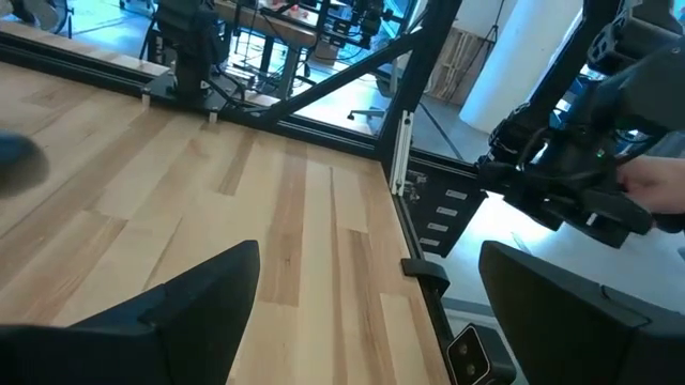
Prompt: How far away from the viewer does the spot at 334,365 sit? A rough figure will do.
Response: about 28 cm

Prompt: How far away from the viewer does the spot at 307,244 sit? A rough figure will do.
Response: about 40 cm

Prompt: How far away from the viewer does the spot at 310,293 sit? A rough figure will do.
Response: about 34 cm

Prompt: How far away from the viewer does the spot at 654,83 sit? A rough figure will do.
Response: about 27 cm

